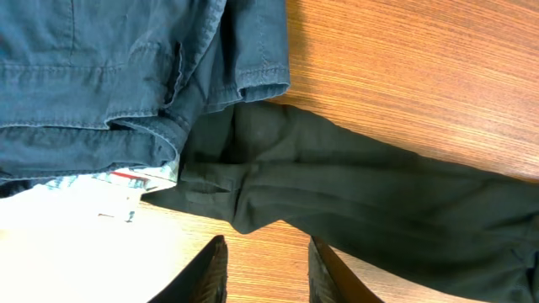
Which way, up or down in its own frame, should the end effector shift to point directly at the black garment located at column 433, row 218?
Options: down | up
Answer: down
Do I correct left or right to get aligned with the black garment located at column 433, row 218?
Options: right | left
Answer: right
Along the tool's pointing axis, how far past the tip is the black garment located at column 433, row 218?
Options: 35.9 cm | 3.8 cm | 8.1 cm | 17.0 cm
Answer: 17.0 cm
